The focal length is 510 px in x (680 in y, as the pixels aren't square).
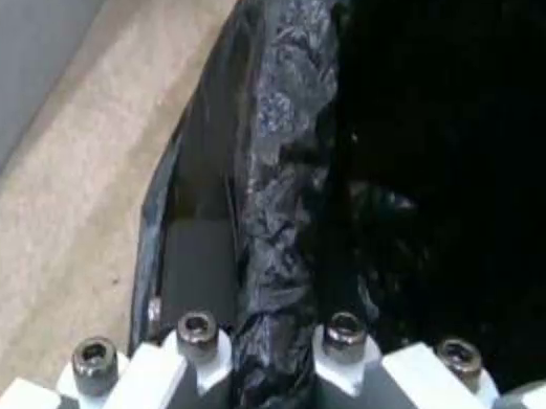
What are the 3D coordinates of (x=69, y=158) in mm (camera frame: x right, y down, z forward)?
(-248, -42, 598)

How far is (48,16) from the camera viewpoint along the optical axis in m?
0.628

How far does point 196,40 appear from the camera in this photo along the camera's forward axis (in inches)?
28.23

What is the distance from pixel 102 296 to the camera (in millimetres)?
497

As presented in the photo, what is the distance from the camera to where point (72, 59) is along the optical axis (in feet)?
2.278

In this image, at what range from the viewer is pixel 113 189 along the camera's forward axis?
571 millimetres

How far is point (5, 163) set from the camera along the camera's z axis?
1.924 ft

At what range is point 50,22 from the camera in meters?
0.634

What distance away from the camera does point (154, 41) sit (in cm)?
71.6

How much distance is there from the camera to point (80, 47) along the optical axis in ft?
2.326

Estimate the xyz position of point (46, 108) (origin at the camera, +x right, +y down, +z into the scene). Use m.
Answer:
(-0.300, -0.096, 0.644)

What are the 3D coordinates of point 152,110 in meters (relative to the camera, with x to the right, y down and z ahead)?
(-0.155, -0.091, 0.642)
